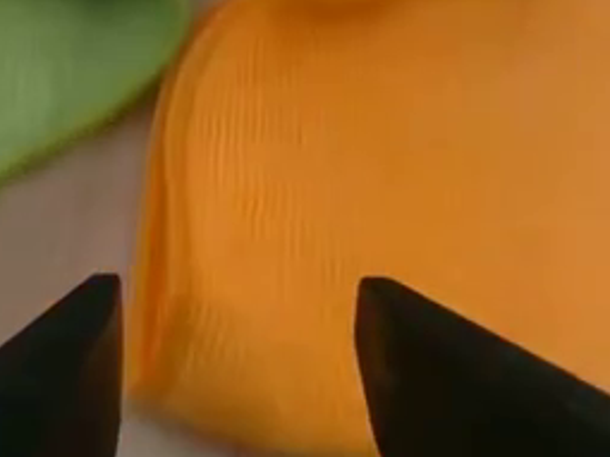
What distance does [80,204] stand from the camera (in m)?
0.14

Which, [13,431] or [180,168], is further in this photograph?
[180,168]

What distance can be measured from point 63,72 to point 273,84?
0.143 feet

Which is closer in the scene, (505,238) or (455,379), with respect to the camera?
(455,379)

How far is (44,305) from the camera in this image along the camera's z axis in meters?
0.13

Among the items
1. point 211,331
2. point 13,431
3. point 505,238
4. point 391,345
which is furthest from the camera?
point 505,238

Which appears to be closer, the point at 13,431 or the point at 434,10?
the point at 13,431

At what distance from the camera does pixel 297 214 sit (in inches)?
6.06

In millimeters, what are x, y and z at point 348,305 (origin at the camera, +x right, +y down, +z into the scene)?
(7, 14, 150)

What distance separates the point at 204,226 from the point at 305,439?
0.135 ft

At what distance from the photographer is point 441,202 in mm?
167

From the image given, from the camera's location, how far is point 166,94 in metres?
0.15

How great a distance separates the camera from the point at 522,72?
0.19 metres

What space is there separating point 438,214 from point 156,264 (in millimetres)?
60

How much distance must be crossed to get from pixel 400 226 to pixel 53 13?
0.272 feet

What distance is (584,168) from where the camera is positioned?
182 mm

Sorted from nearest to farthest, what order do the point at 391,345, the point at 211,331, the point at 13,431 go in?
the point at 13,431
the point at 391,345
the point at 211,331

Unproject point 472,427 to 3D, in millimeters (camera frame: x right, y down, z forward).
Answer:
(14, 17, 71)

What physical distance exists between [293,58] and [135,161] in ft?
0.14

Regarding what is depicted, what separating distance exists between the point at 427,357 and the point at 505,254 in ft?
0.28

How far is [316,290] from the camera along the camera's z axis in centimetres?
14.9

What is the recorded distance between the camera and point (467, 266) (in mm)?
163

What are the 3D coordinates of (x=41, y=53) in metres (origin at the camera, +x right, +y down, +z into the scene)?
(-0.053, -0.035, 0.150)
